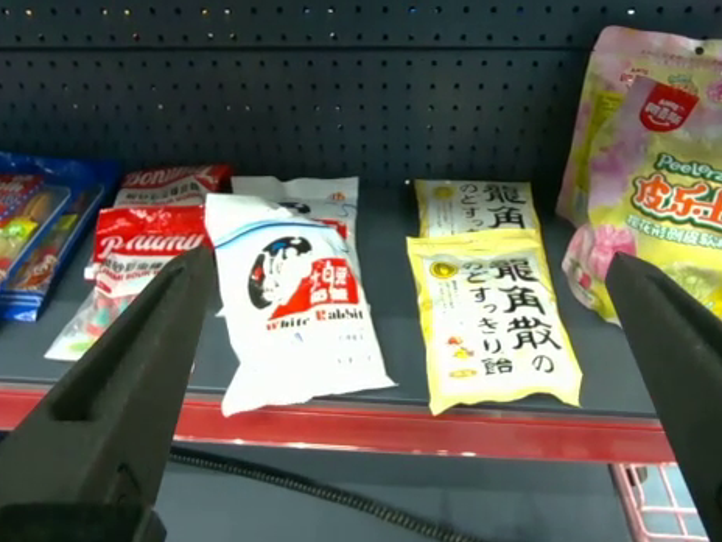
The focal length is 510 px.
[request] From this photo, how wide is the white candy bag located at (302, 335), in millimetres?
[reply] 105 mm
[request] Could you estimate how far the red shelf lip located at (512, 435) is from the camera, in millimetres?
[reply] 349 mm
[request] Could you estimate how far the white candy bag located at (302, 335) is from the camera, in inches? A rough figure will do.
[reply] 14 in
